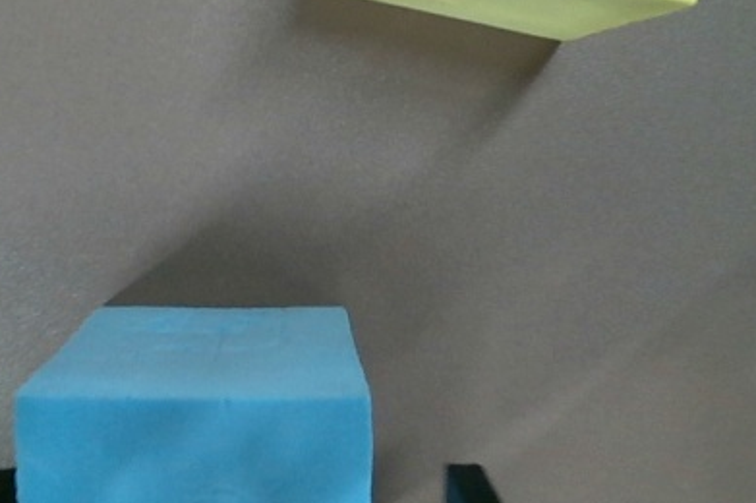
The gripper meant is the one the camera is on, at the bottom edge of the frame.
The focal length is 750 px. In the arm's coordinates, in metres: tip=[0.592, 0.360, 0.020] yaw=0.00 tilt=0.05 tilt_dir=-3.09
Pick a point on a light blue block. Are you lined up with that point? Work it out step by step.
Light blue block: pixel (196, 440)
Going straight down, the gripper lands at: (235, 482)
Gap right in the picture ≈ -0.001 m
Gap up in the picture ≈ 0.029 m
Picture right, in the arm's axes = (cos(yaw), sin(yaw)) = (cos(0.00), sin(0.00)) = (1.000, 0.000)
Picture up, in the arm's axes = (-sin(yaw), cos(yaw)) = (0.000, 1.000)
Move = gap right × picture right + gap up × picture up = -0.001 × (1.000, 0.000) + 0.029 × (0.000, 1.000) = (-0.001, 0.029) m
Goal = tip + move = (0.592, 0.360) + (-0.001, 0.029) = (0.591, 0.389) m
Length of the move = √((-0.001)² + 0.029²) = 0.029 m
Lined up (within 0.02 m)? 0.029 ≥ 0.02, so no
